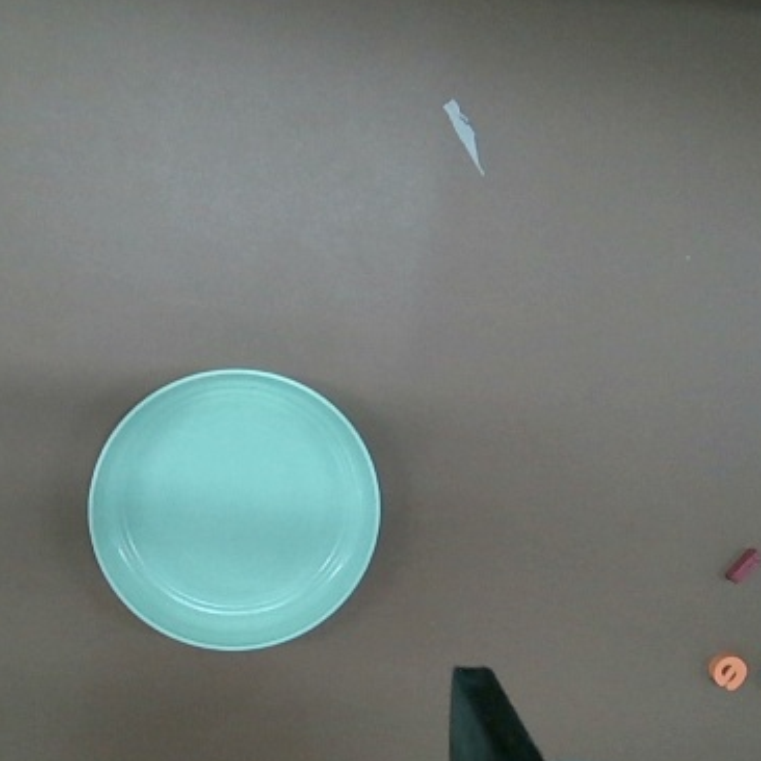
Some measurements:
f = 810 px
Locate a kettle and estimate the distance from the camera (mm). not in this picture
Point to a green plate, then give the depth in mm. (235, 508), 564 millimeters
